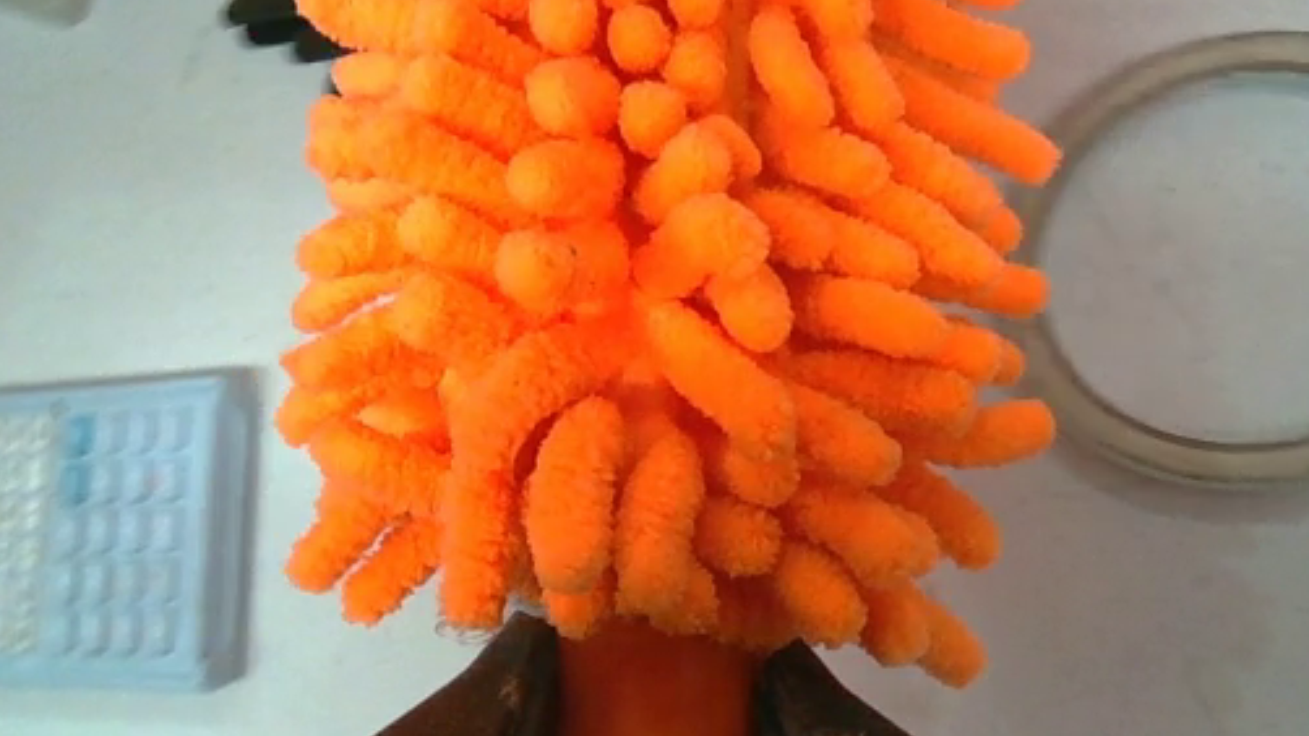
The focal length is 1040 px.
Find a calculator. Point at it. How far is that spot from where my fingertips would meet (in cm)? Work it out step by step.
Where the fingertips would meet: at (661, 622), depth ≈ 14.9 cm
Calculator: at (45, 536), depth ≈ 27.3 cm
Ahead = object depth − fingertip depth = 27.3 − 14.9 = 12.4 cm
Right of the fingertips ≈ -16.6 cm
Down from the fingertips ≈ -0.8 cm
Total distance = √(ahead² + right² + down²) = √(12.4² + (-16.6)² + (-0.8)²) = 20.7 cm
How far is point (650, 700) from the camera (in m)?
0.112
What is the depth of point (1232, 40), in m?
0.209
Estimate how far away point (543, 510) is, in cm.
10.0
